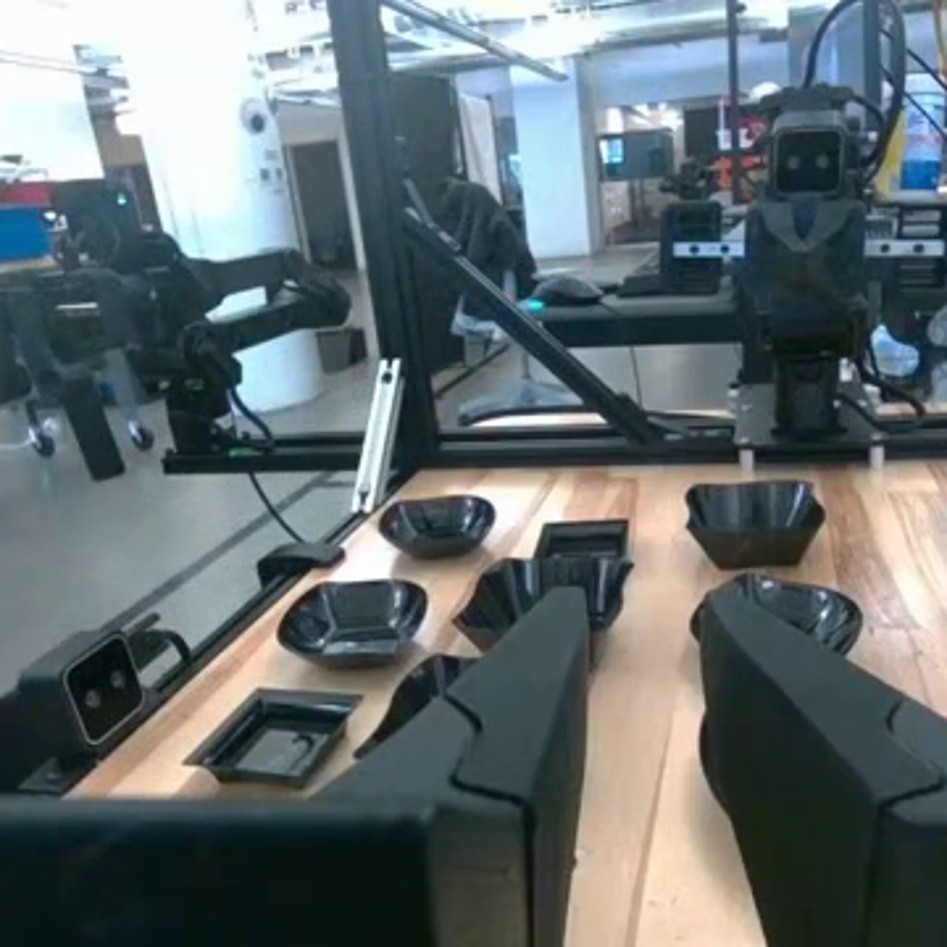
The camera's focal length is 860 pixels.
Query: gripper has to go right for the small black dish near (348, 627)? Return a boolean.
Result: False
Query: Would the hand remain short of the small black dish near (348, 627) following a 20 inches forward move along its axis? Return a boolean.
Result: False
